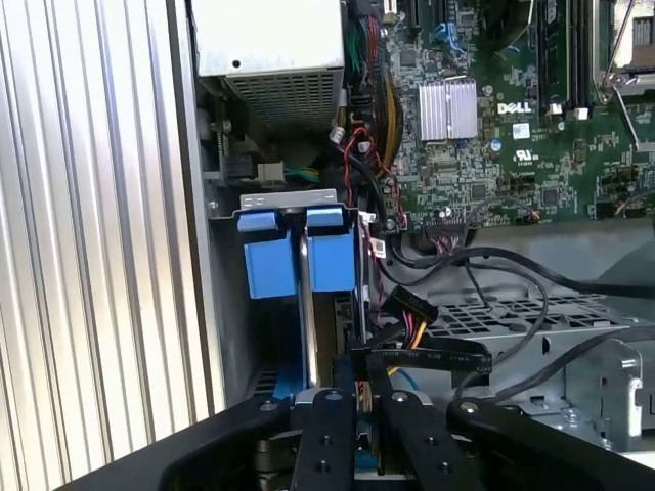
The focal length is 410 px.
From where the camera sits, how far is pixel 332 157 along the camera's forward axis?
0.306 meters

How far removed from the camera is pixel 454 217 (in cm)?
32.2

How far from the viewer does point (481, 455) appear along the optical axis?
0.097 m

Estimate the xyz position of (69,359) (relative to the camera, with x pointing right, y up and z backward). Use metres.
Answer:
(-0.230, -0.097, -0.354)

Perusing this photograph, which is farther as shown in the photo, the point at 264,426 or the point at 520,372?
the point at 520,372

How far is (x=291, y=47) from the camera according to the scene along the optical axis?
0.169 metres

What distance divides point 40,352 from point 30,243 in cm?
9.6

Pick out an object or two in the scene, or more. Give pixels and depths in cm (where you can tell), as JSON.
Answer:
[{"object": "grey perforated drive cage", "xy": [531, 317]}, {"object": "black wire connector", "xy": [430, 357]}, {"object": "disk", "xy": [303, 307], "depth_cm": 19.8}]

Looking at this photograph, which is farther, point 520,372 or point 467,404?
point 520,372

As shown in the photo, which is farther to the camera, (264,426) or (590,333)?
(590,333)

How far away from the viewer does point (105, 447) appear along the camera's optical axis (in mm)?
365

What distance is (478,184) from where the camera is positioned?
31.9 centimetres

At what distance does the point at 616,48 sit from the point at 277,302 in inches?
12.91

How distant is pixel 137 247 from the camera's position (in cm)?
34.5

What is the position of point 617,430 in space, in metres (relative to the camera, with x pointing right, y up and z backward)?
(0.145, -0.090, -0.201)

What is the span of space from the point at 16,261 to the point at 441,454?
39.4 centimetres

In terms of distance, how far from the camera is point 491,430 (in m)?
0.094

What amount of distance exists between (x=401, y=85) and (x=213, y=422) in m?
0.284
